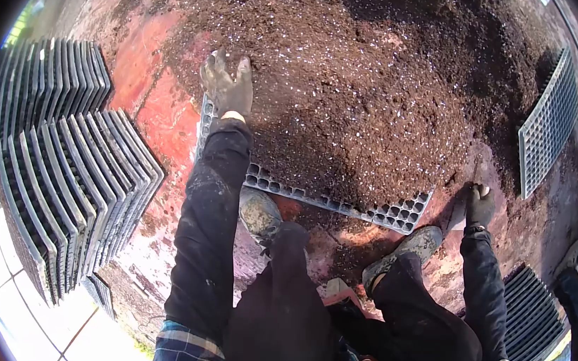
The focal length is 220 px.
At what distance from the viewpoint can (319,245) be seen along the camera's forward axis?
52.5cm

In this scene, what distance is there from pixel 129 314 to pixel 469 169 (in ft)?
6.32

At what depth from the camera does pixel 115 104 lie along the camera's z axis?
52.2cm

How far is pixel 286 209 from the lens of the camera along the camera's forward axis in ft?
1.67

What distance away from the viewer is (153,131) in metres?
0.51

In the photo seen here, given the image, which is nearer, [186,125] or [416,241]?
[416,241]

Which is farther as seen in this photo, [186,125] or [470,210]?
[186,125]

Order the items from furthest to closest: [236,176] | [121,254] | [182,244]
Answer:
[121,254], [236,176], [182,244]

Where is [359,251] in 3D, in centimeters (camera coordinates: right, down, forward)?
(18.0, 18.1, 51.1)

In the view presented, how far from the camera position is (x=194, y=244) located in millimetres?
237

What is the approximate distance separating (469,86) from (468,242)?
33.3 centimetres

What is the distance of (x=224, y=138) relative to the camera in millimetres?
330

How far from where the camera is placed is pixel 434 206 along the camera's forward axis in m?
0.44

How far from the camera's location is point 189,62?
0.43m

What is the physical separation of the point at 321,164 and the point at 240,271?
42.3 cm

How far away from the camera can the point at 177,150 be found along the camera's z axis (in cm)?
51.7

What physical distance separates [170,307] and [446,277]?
712 millimetres

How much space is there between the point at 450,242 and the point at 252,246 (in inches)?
21.97

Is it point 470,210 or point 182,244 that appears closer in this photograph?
point 182,244

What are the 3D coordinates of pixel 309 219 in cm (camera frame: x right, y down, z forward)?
(4.8, 9.0, 50.0)

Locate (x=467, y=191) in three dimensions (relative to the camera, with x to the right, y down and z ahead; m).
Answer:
(0.440, 0.021, 0.402)

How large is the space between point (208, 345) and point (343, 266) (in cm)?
44.8

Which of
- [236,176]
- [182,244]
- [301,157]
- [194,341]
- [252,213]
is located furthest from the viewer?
[252,213]
